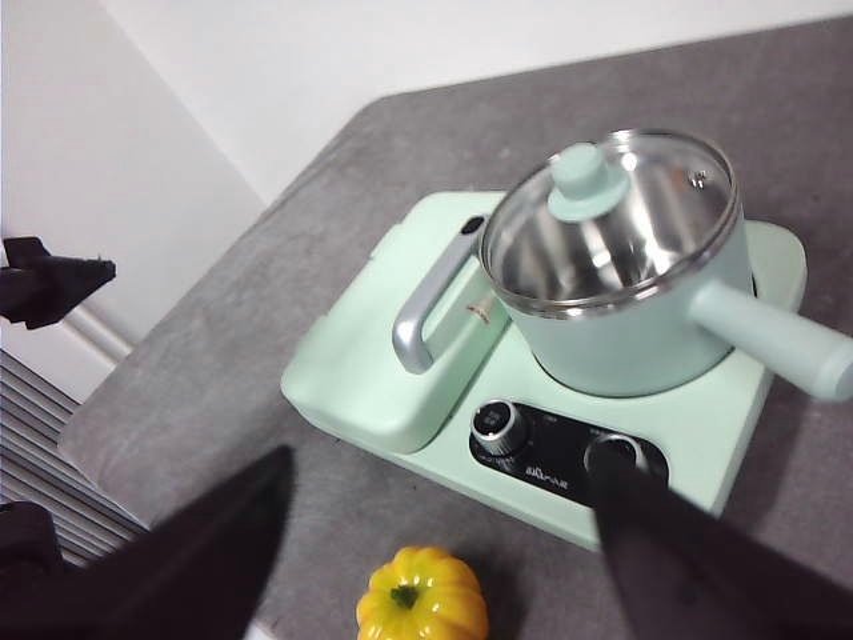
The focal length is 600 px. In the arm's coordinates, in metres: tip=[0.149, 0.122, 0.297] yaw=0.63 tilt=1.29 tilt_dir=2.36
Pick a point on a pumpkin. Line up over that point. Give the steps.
Pumpkin: pixel (421, 596)
Where the gripper would land: below the image
Offset right in the image ≈ -0.130 m
Offset up in the image ≈ 0.096 m
Image right, in the arm's axes = (cos(yaw), sin(yaw)) = (cos(0.63), sin(0.63)) = (0.808, 0.589)
Image up, in the arm's axes = (-sin(yaw), cos(yaw)) = (-0.589, 0.808)
Move = offset right · image right + offset up · image up = -0.130 · (0.808, 0.589) + 0.096 · (-0.589, 0.808) = (-0.162, 0.001) m
New position = tip + move = (0.149, 0.122) + (-0.162, 0.001) = (-0.013, 0.123) m
Distance to move = √((-0.162)² + 0.001²) = 0.162 m
Lined up to begin with (within 0.02 m)? 0.162 ≥ 0.02, so no
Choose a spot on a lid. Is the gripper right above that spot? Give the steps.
Lid: pixel (627, 212)
Where the gripper would land: below the image
Offset right in the image ≈ 0.061 m
Offset up in the image ≈ 0.239 m
Image right, in the arm's axes = (cos(yaw), sin(yaw)) = (cos(0.63), sin(0.63)) = (0.808, 0.589)
Image up, in the arm's axes = (-sin(yaw), cos(yaw)) = (-0.589, 0.808)
Move = offset right · image right + offset up · image up = 0.061 · (0.808, 0.589) + 0.239 · (-0.589, 0.808) = (-0.091, 0.229) m
New position = tip + move = (0.149, 0.122) + (-0.091, 0.229) = (0.058, 0.351) m
Distance to move = √((-0.091)² + 0.229²) = 0.246 m
Lined up (within 0.02 m)? 0.246 ≥ 0.02, so no
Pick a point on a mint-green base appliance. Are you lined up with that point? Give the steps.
Mint-green base appliance: pixel (344, 379)
Where the gripper would land: below the image
Offset right in the image ≈ -0.178 m
Offset up in the image ≈ 0.258 m
Image right, in the arm's axes = (cos(yaw), sin(yaw)) = (cos(0.63), sin(0.63)) = (0.808, 0.589)
Image up, in the arm's axes = (-sin(yaw), cos(yaw)) = (-0.589, 0.808)
Move = offset right · image right + offset up · image up = -0.178 · (0.808, 0.589) + 0.258 · (-0.589, 0.808) = (-0.296, 0.104) m
New position = tip + move = (0.149, 0.122) + (-0.296, 0.104) = (-0.147, 0.226) m
Distance to move = √((-0.296)² + 0.104²) = 0.314 m
Lined up (within 0.02 m)? 0.314 ≥ 0.02, so no
